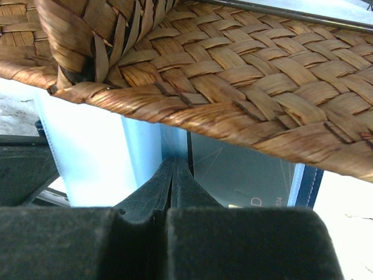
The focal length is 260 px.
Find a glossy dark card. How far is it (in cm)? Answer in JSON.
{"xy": [242, 173], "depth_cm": 13.6}
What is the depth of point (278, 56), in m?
0.075
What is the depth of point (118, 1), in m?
0.061
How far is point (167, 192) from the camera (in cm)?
9.2
